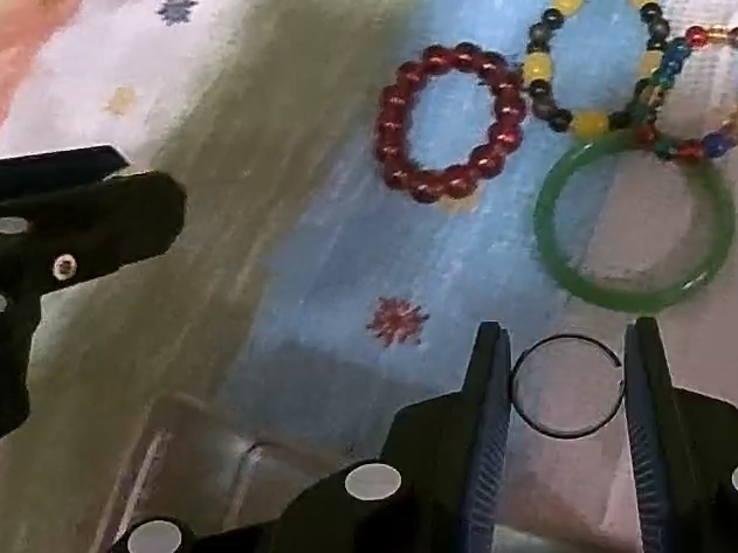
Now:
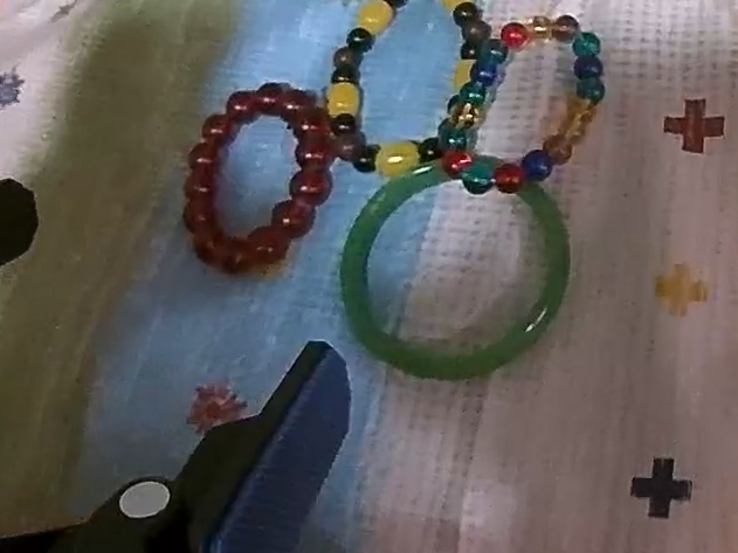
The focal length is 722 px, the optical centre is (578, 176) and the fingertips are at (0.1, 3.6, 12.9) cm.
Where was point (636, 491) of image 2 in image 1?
out of view
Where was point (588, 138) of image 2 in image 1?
out of view
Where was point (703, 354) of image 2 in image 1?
out of view
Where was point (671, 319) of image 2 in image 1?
out of view
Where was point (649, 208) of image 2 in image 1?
out of view
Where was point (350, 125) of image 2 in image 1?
[545, 90]
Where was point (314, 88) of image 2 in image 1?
[507, 53]
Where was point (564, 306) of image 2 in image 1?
[727, 262]
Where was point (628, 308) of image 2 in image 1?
out of view
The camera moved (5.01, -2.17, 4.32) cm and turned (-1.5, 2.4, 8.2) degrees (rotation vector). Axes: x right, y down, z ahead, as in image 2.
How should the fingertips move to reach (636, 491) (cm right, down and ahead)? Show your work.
Same point in image 1: out of view, so can't triangulate
Depth by eye: about 18.0 cm
Right of the camera: about 1.6 cm
Down from the camera: about 8.4 cm
Offset = (right, down, depth) - fingertips = (1.6, 8.4, 18.0) - (0.1, 3.6, 12.9) = (1.5, 4.8, 5.1) cm
Between the fingers? no
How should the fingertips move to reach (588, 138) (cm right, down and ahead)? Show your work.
Same point in image 1: out of view, so can't triangulate
Depth by eye: about 23.7 cm
Right of the camera = (x - centre x) * depth / focal length = (588 - 578) * 23.7 / 722 = 0.3 cm
Down from the camera = (y - centre y) * depth / focal length = (138 - 176) * 23.7 / 722 = -1.2 cm
Offset = (right, down, depth) - fingertips = (0.3, -1.2, 23.7) - (0.1, 3.6, 12.9) = (0.2, -4.8, 10.8) cm
Between the fingers? no
